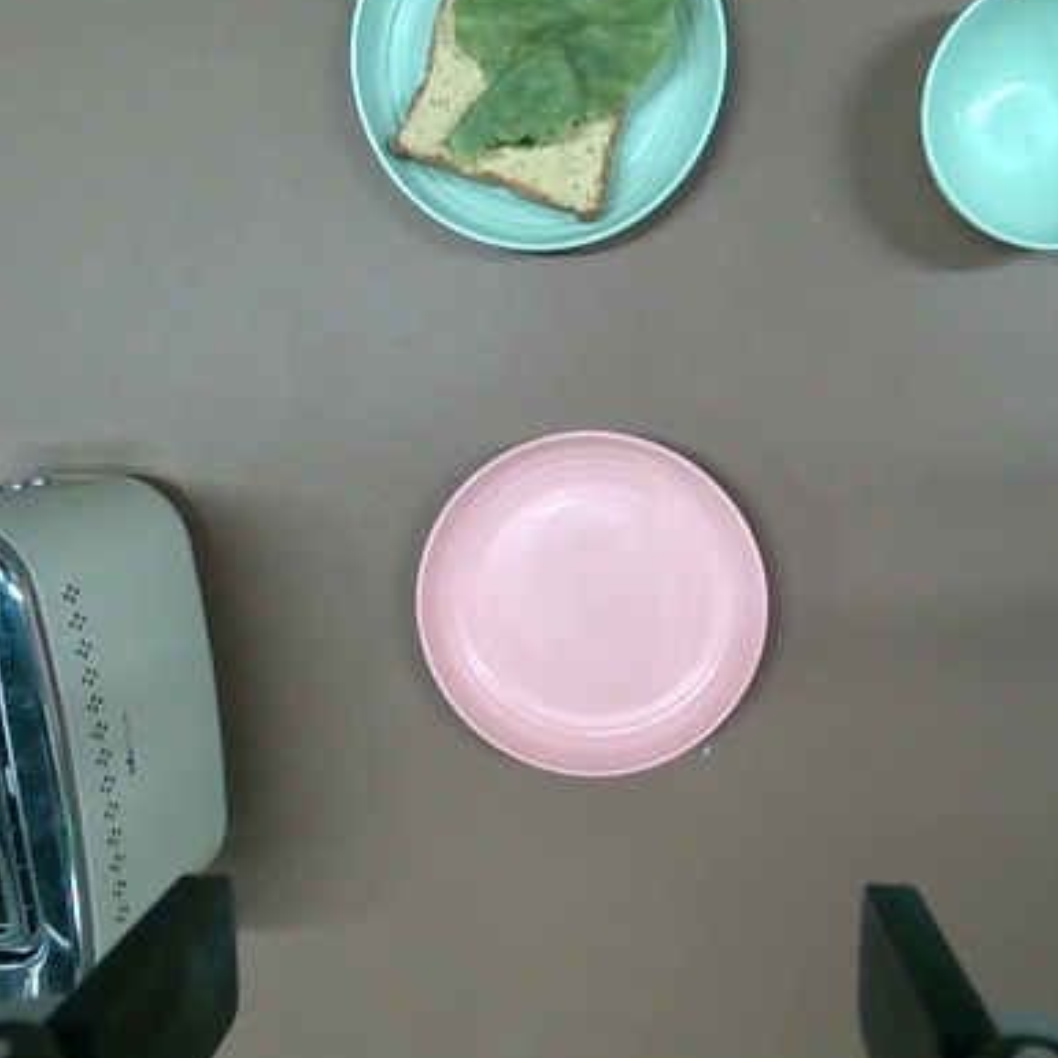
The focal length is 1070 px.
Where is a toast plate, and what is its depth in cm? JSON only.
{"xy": [672, 119], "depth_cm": 56.8}
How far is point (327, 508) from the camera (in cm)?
61.8
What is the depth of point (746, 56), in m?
0.572
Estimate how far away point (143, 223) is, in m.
0.598
